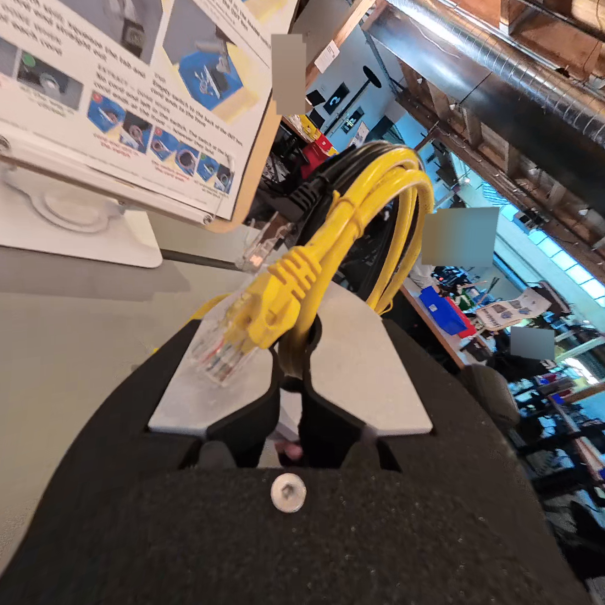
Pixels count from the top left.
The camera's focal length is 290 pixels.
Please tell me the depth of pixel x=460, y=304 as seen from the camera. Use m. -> About 2.97 m
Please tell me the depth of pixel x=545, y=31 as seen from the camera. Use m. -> About 3.17 m
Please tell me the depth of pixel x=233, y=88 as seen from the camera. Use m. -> About 0.33 m
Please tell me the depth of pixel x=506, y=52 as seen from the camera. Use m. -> About 3.16 m
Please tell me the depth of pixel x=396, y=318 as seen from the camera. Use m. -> About 2.12 m
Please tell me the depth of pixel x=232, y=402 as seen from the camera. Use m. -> About 0.07 m
